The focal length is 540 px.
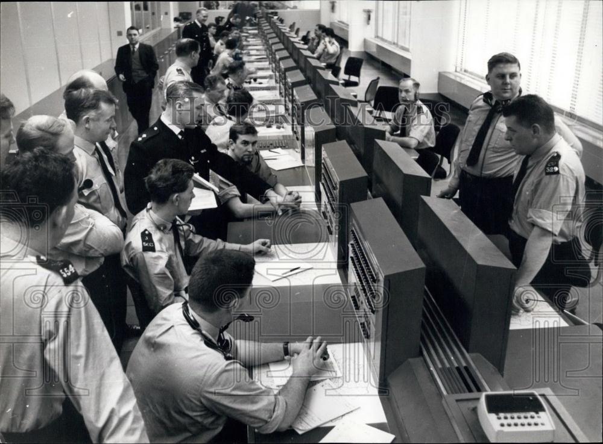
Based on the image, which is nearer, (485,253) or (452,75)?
(485,253)

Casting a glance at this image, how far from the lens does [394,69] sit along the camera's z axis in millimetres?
9578

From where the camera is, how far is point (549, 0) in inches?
79.5

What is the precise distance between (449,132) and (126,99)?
195 inches

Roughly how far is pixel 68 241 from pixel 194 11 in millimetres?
15324

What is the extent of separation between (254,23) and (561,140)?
15.3 metres

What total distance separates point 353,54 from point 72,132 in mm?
8741

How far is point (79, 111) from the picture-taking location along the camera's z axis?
2.75 metres

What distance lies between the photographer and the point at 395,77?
1035cm

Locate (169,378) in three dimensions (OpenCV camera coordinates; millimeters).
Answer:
(-387, 460, 1586)

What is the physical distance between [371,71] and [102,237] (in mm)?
9845

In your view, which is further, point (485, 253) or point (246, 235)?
point (246, 235)

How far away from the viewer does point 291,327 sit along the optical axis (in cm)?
207

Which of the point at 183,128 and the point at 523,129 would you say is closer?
the point at 523,129

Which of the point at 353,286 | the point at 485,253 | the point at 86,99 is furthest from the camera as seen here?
the point at 86,99

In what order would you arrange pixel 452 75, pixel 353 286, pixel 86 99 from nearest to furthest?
pixel 353 286 < pixel 86 99 < pixel 452 75

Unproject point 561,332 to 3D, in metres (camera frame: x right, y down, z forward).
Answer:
(0.86, 0.37, 1.79)

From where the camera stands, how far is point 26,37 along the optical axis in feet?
15.4

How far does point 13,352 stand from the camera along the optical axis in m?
1.38

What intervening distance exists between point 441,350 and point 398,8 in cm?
810

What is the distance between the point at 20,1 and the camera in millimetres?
4488

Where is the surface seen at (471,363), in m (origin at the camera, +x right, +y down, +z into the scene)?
(0.42, 0.35, 1.34)

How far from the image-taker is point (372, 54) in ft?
31.8
